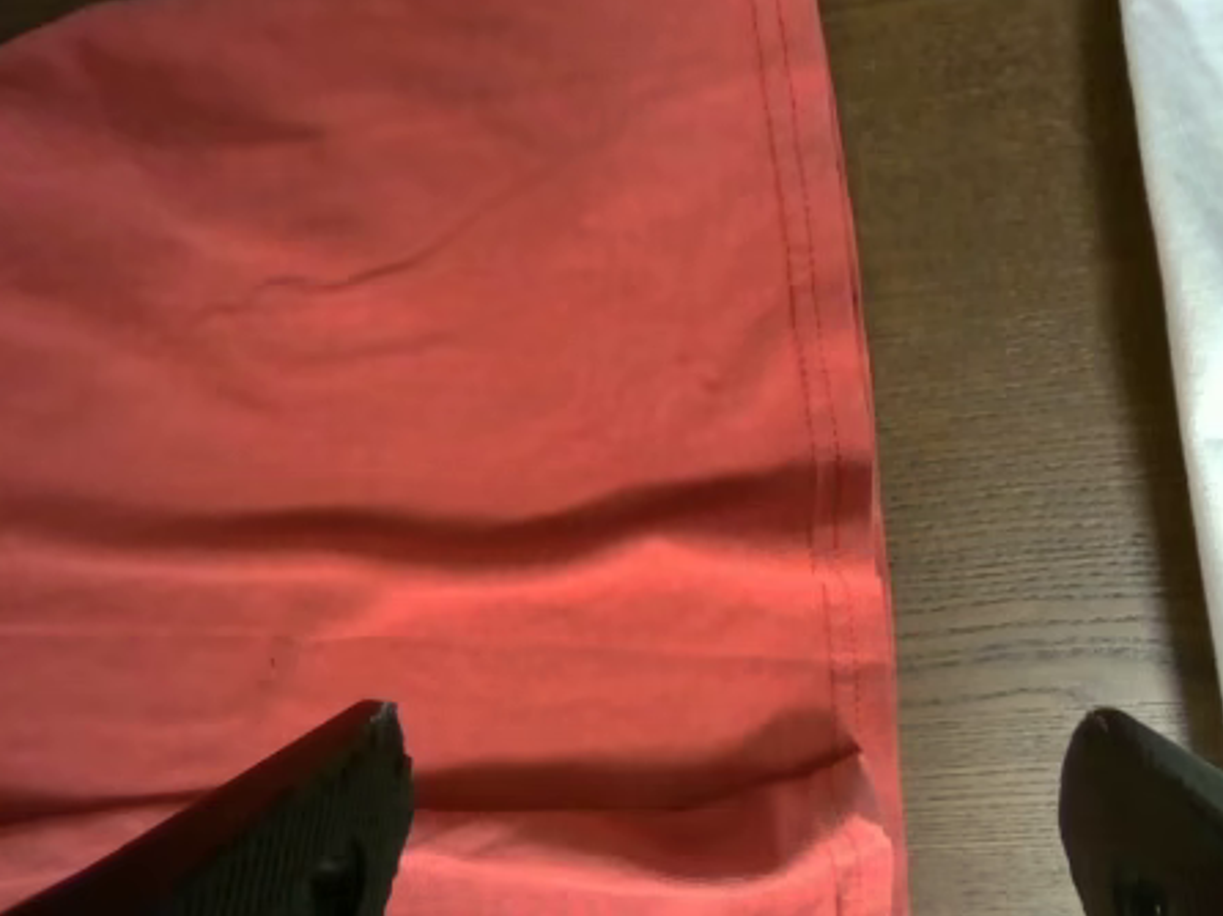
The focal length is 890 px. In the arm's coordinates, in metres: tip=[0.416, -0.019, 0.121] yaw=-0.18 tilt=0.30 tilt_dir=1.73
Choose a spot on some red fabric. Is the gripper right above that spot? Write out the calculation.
Red fabric: pixel (368, 399)
Spot straight below the gripper: (790, 490)
Error right in the image ~ -0.109 m
Error up in the image ~ 0.021 m
Image right, in the arm's axes = (cos(yaw), sin(yaw)) = (cos(-0.18), sin(-0.18)) = (0.984, -0.179)
Image up, in the arm's axes = (-sin(yaw), cos(yaw)) = (0.179, 0.984)
Move = error right * image right + error up * image up = -0.109 * (0.984, -0.179) + 0.021 * (0.179, 0.984) = (-0.103, 0.040) m
New position = tip + move = (0.416, -0.019) + (-0.103, 0.040) = (0.313, 0.021) m
Distance to move = sqrt((-0.103)**2 + 0.040**2) = 0.110 m
Lined up (within 0.02 m)? 0.110 >= 0.02, so no
